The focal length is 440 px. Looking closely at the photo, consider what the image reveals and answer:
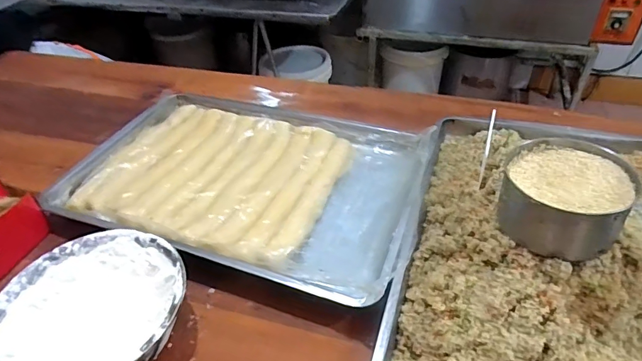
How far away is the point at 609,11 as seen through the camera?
5.024ft

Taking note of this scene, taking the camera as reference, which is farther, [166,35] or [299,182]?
[166,35]

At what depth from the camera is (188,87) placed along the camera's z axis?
1.223 metres

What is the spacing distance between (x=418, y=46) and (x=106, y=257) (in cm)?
158.6

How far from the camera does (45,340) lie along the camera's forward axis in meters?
0.518

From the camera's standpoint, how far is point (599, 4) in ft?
4.931

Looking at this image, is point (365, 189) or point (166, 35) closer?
point (365, 189)

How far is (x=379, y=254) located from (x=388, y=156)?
233mm

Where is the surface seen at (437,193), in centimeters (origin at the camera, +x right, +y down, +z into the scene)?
(18.4, 2.1, 68.9)

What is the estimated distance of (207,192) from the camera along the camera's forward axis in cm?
74.1

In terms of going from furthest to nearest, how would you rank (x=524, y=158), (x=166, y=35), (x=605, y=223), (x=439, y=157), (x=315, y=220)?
(x=166, y=35) → (x=439, y=157) → (x=315, y=220) → (x=524, y=158) → (x=605, y=223)

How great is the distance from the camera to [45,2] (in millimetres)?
1637

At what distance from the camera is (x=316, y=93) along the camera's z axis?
3.440 feet

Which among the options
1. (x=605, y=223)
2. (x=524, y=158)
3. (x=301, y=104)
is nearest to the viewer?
(x=605, y=223)

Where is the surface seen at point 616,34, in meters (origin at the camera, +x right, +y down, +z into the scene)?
(1.056, -0.522, 1.564)

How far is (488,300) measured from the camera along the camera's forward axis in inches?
19.16

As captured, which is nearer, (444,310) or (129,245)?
(444,310)

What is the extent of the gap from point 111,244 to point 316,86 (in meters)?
0.651

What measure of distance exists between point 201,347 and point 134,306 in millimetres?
100

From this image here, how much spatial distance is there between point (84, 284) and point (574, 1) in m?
1.654

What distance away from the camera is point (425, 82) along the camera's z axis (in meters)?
1.932

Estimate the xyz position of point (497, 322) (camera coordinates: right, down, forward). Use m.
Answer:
(0.197, 0.159, 0.488)

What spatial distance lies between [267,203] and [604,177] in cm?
46.1
